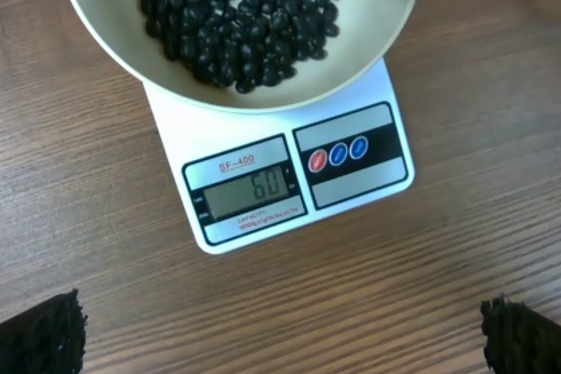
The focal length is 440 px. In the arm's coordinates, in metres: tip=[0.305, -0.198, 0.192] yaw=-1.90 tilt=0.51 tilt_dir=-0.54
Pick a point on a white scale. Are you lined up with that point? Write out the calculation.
White scale: at (297, 180)
Spot straight below the gripper: (260, 230)
Offset right in the picture ≈ 0.023 m
Offset up in the picture ≈ 0.033 m
Picture right, in the arm's axes = (cos(yaw), sin(yaw)) = (cos(-1.90), sin(-1.90)) = (-0.323, -0.946)
Picture up, in the arm's axes = (-sin(yaw), cos(yaw)) = (0.946, -0.323)
Move = offset right × picture right + offset up × picture up = 0.023 × (-0.323, -0.946) + 0.033 × (0.946, -0.323) = (0.024, -0.032) m
Goal = tip + move = (0.305, -0.198) + (0.024, -0.032) = (0.329, -0.230) m
Length of the move = √(0.024² + (-0.032)²) = 0.040 m
Lined up (within 0.02 m)? 0.040 ≥ 0.02, so no
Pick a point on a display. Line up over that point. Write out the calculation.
Display: at (254, 189)
Spot straight below the gripper: (260, 230)
Offset right in the picture ≈ -0.004 m
Offset up in the picture ≈ 0.027 m
Picture right, in the arm's axes = (cos(yaw), sin(yaw)) = (cos(-1.90), sin(-1.90)) = (-0.323, -0.946)
Picture up, in the arm's axes = (-sin(yaw), cos(yaw)) = (0.946, -0.323)
Move = offset right × picture right + offset up × picture up = -0.004 × (-0.323, -0.946) + 0.027 × (0.946, -0.323) = (0.027, -0.005) m
Goal = tip + move = (0.305, -0.198) + (0.027, -0.005) = (0.332, -0.203) m
Length of the move = √(0.027² + (-0.005)²) = 0.027 m
Lined up already (within 0.02 m)? 0.027 ≥ 0.02, so no
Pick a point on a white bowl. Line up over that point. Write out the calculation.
White bowl: at (381, 19)
Spot straight below the gripper: (260, 230)
Offset right in the picture ≈ 0.059 m
Offset up in the picture ≈ 0.116 m
Picture right, in the arm's axes = (cos(yaw), sin(yaw)) = (cos(-1.90), sin(-1.90)) = (-0.323, -0.946)
Picture up, in the arm's axes = (-sin(yaw), cos(yaw)) = (0.946, -0.323)
Move = offset right × picture right + offset up × picture up = 0.059 × (-0.323, -0.946) + 0.116 × (0.946, -0.323) = (0.091, -0.093) m
Goal = tip + move = (0.305, -0.198) + (0.091, -0.093) = (0.396, -0.291) m
Length of the move = √(0.091² + (-0.093)²) = 0.130 m
Lined up already (within 0.02 m)? 0.130 ≥ 0.02, so no
